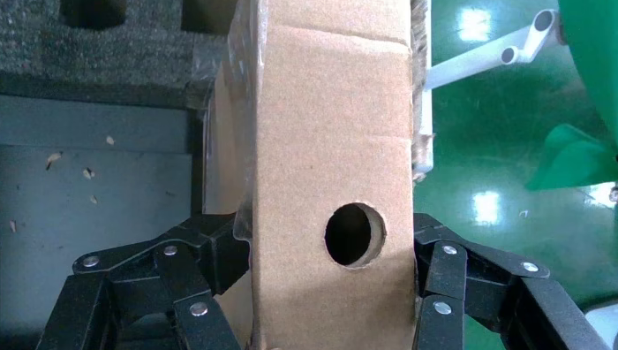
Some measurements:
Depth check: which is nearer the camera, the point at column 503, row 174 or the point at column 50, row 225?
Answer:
The point at column 50, row 225
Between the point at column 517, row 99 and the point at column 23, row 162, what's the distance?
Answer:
1.50 metres
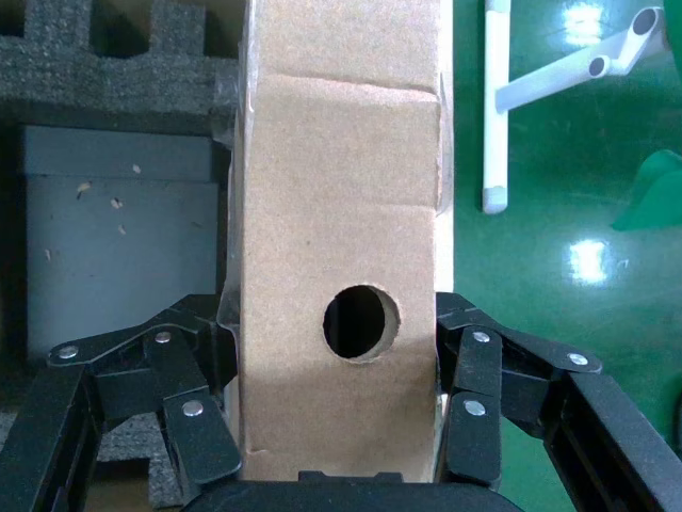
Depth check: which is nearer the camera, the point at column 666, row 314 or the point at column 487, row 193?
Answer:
The point at column 487, row 193
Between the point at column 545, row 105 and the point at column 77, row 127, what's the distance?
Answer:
1.26 metres
